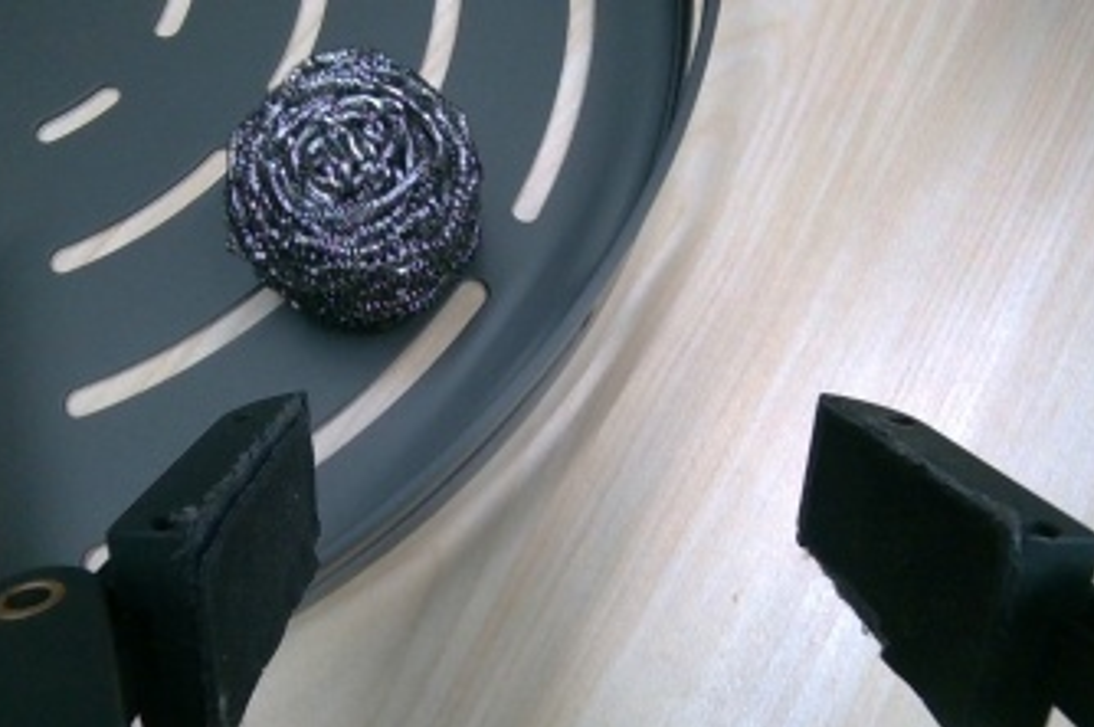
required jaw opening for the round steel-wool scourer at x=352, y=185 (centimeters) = 5.6
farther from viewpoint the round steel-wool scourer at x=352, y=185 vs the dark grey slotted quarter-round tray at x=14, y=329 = dark grey slotted quarter-round tray
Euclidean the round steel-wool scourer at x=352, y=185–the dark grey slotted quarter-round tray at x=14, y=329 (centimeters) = 10.5
